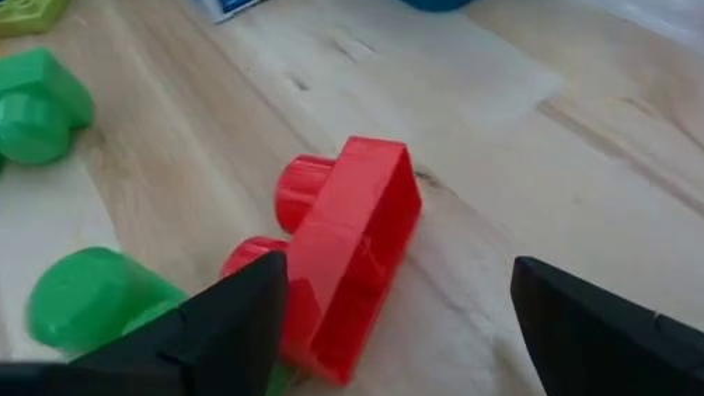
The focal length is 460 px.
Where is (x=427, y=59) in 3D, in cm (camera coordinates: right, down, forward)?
(3.3, -6.0, 19.7)

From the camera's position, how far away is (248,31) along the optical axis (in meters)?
0.23

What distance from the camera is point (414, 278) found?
14.1 cm

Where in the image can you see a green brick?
(93, 297)

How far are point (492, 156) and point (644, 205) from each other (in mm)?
50

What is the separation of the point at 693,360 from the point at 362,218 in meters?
0.08

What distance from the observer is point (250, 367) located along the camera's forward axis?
0.08 m

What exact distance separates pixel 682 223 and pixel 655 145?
31 millimetres

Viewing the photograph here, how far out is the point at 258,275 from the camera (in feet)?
0.30

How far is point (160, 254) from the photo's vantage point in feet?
0.53

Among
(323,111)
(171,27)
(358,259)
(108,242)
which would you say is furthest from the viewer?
(171,27)

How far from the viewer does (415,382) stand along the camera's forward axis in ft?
0.41

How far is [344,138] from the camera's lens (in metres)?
0.18

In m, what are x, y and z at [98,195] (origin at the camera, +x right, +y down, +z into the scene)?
(-0.100, -0.001, 0.182)

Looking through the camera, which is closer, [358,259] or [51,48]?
[358,259]

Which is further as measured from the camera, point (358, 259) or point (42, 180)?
point (42, 180)

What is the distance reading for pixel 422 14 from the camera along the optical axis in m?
0.21

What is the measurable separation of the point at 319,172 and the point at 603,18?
0.15 meters
